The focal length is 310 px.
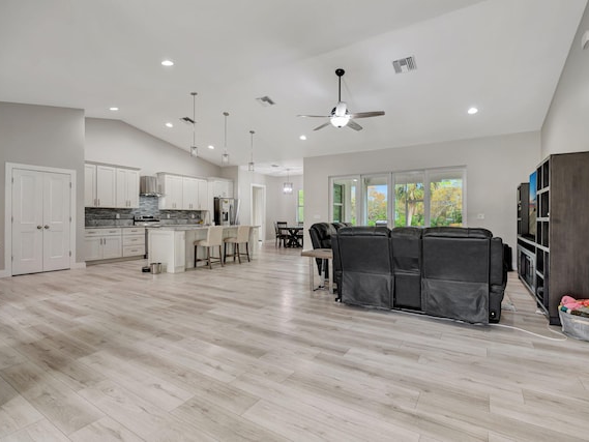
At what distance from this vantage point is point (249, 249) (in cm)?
796

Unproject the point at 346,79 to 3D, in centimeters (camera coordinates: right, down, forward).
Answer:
(89, -241, 528)

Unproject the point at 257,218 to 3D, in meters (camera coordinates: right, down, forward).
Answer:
(-1.52, -0.08, 12.86)

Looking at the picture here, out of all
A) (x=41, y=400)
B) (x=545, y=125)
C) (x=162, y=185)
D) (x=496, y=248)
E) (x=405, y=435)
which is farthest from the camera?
(x=162, y=185)

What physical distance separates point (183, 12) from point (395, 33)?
8.82 feet

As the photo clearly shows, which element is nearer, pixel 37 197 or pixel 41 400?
pixel 41 400

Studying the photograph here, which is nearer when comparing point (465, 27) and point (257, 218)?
point (465, 27)

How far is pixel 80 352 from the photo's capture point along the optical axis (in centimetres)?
257

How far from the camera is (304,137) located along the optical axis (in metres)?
7.89

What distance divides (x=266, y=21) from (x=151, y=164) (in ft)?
21.3

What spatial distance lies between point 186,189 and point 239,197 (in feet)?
6.67

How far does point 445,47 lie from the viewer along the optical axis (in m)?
4.31

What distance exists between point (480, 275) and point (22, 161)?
772 cm

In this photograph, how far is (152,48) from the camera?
4334mm

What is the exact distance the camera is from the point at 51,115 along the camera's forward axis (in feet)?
20.7

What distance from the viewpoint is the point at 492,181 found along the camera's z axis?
6653 mm

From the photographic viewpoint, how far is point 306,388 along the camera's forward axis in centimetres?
198

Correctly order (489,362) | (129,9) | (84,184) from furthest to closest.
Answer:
(84,184) → (129,9) → (489,362)

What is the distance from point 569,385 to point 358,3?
3.86 m

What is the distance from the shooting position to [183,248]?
629 cm

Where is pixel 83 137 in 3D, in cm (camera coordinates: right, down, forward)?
(-451, -179, 678)

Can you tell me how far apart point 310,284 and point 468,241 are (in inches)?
100

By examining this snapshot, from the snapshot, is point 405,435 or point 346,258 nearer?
point 405,435
